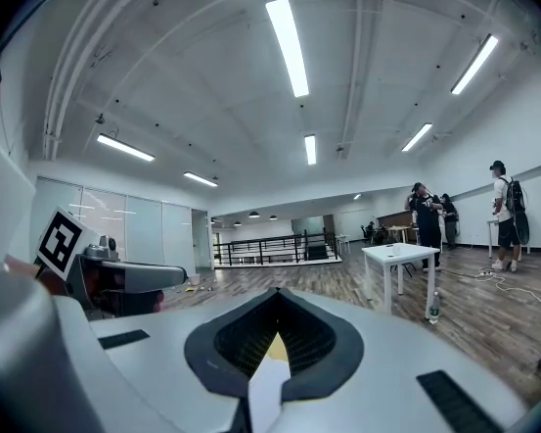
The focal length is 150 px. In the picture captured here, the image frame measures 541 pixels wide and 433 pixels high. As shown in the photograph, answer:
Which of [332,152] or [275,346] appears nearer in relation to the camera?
[275,346]

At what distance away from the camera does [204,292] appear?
2886mm

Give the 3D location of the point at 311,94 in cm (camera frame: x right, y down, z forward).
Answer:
(75.8, -234.1, 230.7)

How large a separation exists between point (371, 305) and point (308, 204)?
453.9cm

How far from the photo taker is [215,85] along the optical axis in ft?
6.77

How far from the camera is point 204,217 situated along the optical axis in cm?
537.1

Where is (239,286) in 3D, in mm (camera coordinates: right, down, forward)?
(-724, 1593, 3161)

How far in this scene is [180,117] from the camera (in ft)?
8.52

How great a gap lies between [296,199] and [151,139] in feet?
14.70

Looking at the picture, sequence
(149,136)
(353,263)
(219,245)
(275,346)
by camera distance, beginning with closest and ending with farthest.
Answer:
1. (275,346)
2. (149,136)
3. (353,263)
4. (219,245)

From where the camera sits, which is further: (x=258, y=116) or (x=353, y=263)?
(x=353, y=263)

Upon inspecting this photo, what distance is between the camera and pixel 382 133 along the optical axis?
3.07 m

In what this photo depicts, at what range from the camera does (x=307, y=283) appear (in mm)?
2865

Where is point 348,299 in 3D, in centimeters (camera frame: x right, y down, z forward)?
(114.9, 122.9, 185.1)

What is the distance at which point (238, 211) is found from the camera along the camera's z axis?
5379mm

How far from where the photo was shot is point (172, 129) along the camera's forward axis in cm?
289.1

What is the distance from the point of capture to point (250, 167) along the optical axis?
5031 mm

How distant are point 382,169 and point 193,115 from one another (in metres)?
5.53

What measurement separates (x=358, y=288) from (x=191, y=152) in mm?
5052

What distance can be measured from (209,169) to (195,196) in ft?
3.66

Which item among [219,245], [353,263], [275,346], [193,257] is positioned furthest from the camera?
[219,245]

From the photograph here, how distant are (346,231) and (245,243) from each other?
13.311 ft

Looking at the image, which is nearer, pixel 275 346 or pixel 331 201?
pixel 275 346
